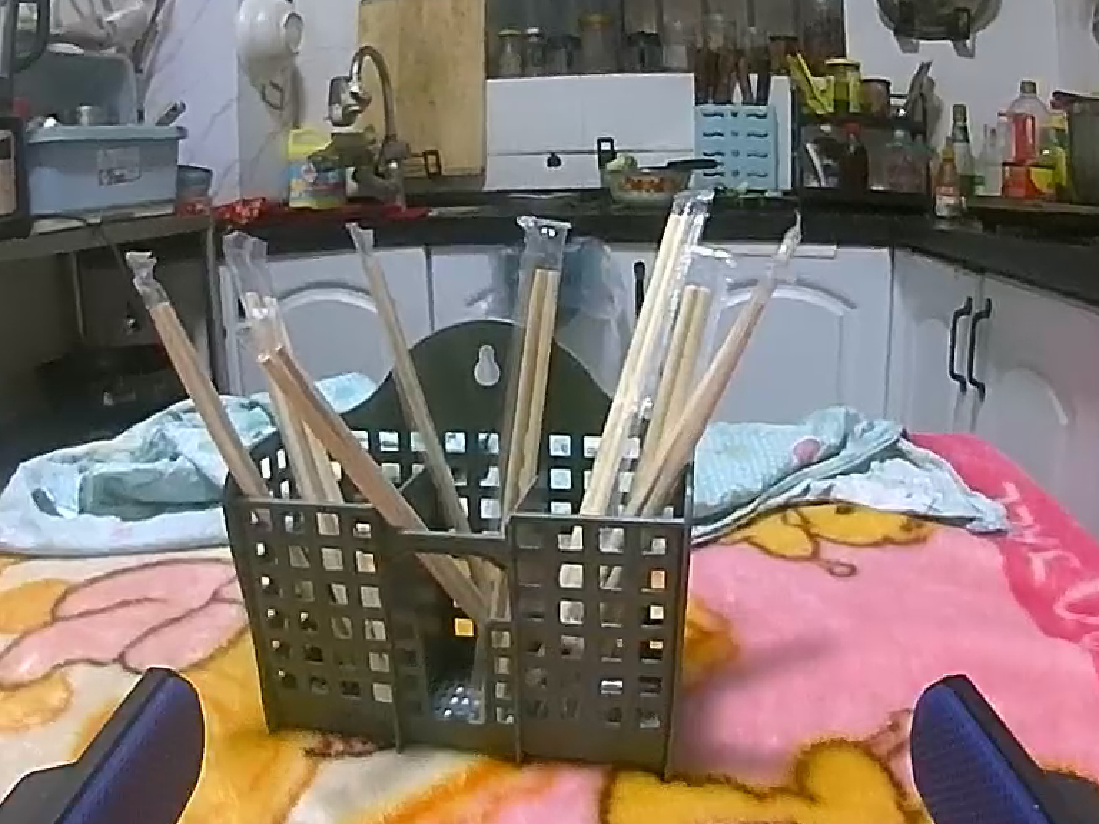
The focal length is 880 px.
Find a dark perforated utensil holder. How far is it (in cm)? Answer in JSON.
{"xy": [362, 647], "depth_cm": 33.0}
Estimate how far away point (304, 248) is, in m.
1.575
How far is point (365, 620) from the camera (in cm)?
32.6
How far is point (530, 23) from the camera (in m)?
2.044
